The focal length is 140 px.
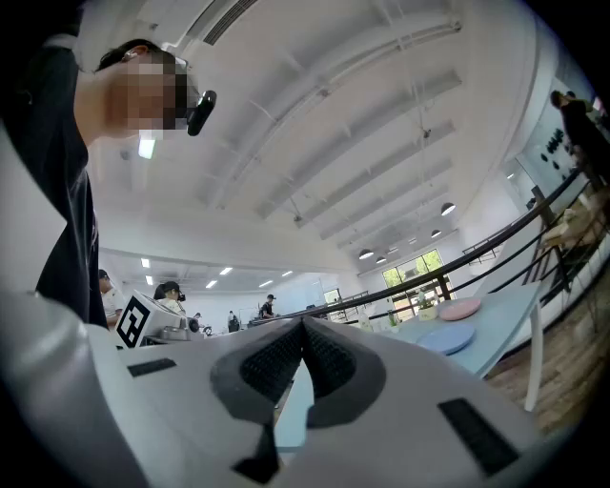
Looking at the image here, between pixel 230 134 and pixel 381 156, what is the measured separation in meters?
3.41

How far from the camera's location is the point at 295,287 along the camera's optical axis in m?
6.40

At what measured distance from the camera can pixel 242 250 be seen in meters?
2.94

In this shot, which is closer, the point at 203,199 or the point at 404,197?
the point at 203,199

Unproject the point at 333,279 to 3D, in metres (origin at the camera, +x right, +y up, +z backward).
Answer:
(1.266, -1.437, -6.202)

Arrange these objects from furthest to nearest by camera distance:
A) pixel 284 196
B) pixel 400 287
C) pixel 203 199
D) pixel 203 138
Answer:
pixel 284 196 > pixel 203 199 > pixel 203 138 > pixel 400 287

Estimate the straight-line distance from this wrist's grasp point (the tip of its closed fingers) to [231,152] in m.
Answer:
2.72

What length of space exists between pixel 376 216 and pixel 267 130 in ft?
16.02

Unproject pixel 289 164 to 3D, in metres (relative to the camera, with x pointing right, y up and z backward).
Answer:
(-0.305, 1.673, -2.668)

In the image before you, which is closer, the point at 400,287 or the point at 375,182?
the point at 400,287

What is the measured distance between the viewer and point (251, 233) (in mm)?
3293

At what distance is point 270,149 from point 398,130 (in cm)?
285.9

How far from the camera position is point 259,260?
3200 millimetres

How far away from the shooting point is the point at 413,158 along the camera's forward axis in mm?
3030

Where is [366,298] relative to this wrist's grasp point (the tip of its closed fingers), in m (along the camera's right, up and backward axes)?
(0.651, -0.483, -1.276)

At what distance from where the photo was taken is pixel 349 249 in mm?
6919

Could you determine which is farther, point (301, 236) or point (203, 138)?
point (301, 236)

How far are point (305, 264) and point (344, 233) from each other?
2.41m

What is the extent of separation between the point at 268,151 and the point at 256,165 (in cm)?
31.5

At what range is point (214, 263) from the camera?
2398 mm

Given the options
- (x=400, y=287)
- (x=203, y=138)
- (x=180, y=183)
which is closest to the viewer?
(x=400, y=287)

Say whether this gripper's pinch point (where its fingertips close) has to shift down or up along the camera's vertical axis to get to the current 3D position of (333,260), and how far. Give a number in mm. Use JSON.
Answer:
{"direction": "down", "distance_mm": 501}

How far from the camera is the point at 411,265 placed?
241.44 inches

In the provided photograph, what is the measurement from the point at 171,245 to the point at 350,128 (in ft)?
12.34

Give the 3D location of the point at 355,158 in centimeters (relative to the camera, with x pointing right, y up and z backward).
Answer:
(119.2, 208.7, -298.2)

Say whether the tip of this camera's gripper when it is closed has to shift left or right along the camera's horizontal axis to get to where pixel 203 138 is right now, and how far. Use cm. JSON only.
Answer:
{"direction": "left", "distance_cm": 151.9}

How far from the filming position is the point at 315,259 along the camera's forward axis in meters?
4.91
